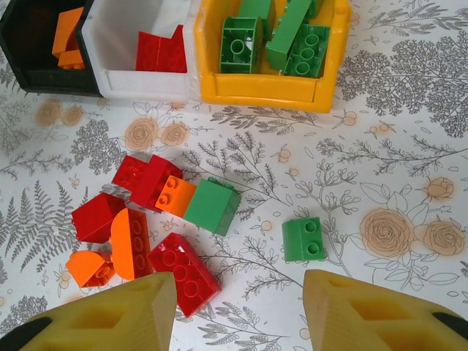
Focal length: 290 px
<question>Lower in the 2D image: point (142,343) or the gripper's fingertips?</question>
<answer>point (142,343)</answer>
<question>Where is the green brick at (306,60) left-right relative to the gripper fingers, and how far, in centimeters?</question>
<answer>right by 6.6</answer>
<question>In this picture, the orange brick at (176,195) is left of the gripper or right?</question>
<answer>left</answer>
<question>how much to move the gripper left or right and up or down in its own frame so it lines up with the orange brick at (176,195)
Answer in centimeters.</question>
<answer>left by 5.2, then down by 5.1</answer>
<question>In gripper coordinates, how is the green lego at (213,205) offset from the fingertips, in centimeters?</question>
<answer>left by 1.9, then down by 5.2, then forward by 13.6</answer>
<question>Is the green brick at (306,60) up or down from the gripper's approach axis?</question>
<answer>up</answer>
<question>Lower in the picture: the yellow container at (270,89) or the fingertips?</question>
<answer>the fingertips</answer>
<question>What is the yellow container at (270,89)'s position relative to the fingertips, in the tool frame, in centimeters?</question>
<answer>right by 3.1, then up by 3.4, then forward by 18.7</answer>
